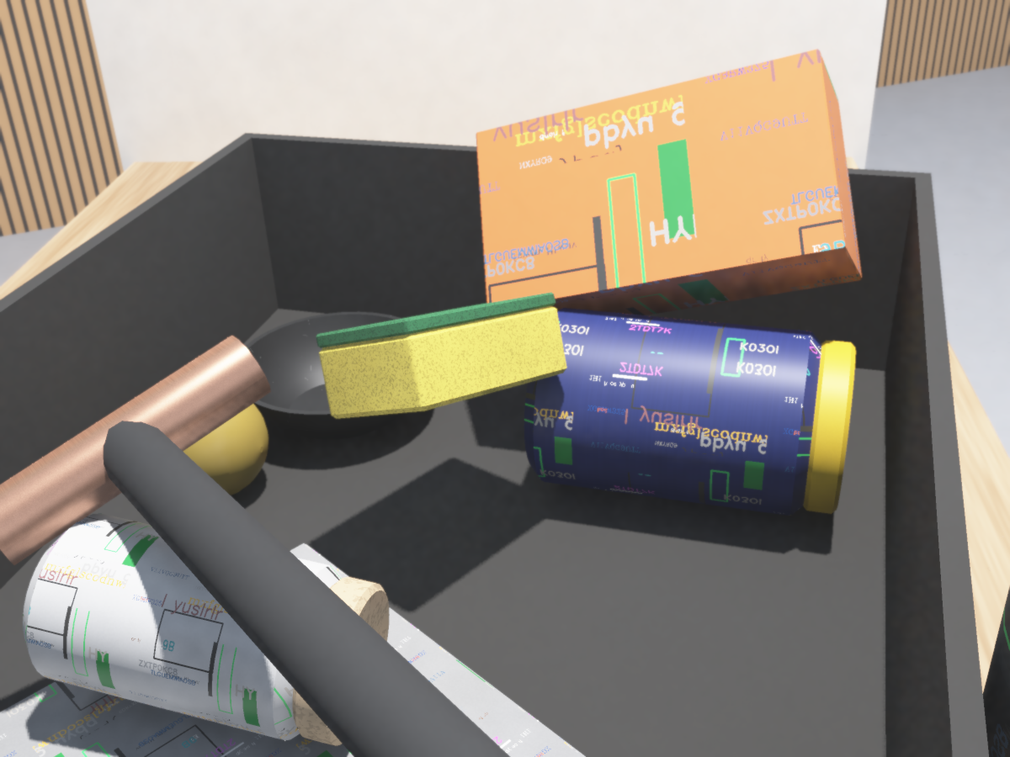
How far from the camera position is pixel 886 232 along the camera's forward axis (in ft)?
1.98

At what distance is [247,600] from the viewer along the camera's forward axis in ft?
1.00

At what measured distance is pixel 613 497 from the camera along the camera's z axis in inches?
21.71

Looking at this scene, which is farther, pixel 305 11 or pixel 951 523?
pixel 305 11

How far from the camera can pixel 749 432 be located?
48.8cm

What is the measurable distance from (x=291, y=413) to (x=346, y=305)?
175 mm

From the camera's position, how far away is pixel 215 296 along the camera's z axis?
0.66 metres

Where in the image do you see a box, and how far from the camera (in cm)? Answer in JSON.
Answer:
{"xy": [673, 194], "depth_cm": 51.9}

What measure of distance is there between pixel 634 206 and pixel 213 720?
0.954ft

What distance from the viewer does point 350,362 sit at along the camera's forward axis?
1.506ft

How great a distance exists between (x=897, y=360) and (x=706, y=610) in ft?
0.58

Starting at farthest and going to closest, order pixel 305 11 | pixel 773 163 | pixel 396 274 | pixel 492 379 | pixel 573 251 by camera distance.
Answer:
pixel 305 11 → pixel 396 274 → pixel 573 251 → pixel 773 163 → pixel 492 379

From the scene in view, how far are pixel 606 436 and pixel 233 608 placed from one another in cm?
23.2

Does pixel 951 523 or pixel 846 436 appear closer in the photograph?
pixel 951 523

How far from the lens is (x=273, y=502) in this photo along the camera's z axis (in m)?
0.56

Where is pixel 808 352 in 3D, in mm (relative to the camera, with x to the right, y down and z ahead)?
(134, -11, 496)

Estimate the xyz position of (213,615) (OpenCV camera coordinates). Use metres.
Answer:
(-0.098, 0.079, 0.376)

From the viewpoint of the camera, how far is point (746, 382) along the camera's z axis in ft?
1.61
